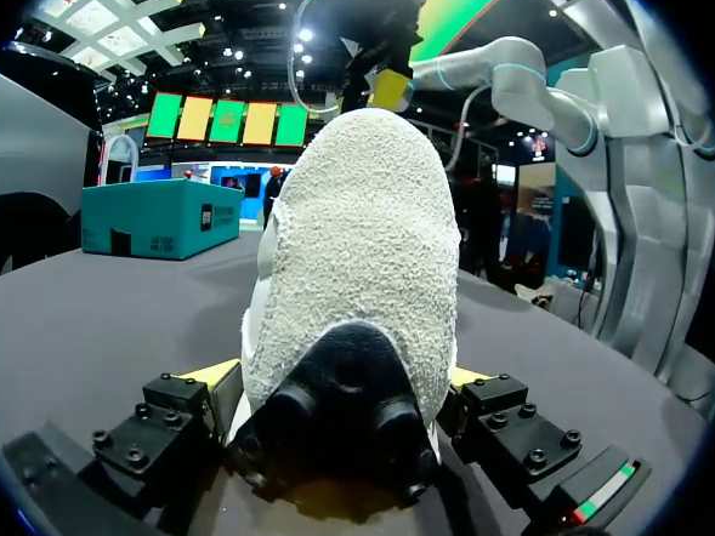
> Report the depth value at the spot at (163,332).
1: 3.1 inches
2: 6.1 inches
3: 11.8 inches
2
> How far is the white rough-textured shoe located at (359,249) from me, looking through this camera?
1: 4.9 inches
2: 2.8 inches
2
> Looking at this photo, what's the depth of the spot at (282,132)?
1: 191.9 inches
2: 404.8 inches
1
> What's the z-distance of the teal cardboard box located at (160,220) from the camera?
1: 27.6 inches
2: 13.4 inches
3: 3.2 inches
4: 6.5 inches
2
